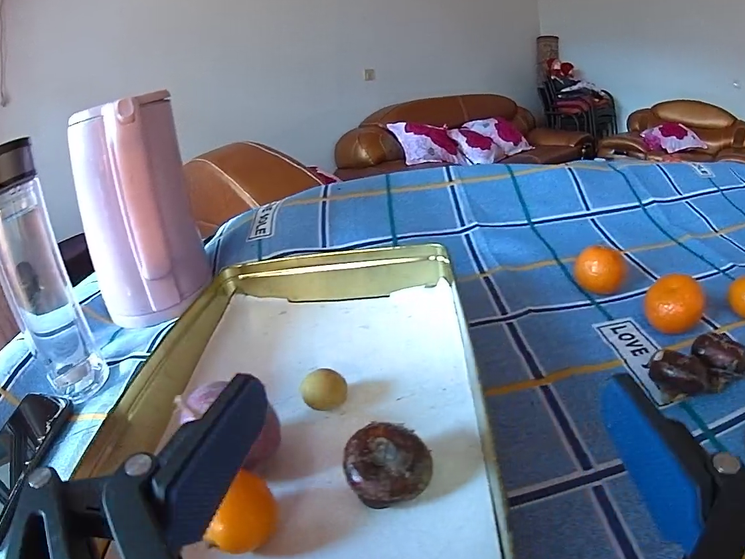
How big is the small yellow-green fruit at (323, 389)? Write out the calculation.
True size: about 2.5 cm
Endpoints: (317, 369), (331, 410)
Size in pixels = sqrt((331 - 317)^2 + (410 - 369)^2) = 43 px
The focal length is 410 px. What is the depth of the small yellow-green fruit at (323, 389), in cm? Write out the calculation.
Distance from the camera = focal length * true size / size in pixels = 410 * 2.5 / 43 = 23.8 cm
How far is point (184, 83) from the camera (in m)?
1.891
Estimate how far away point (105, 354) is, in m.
0.290
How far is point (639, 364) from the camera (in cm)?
23.8
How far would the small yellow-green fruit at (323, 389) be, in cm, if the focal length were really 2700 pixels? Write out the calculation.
Distance from the camera = focal length * true size / size in pixels = 2700 * 2.5 / 43 = 157.0 cm
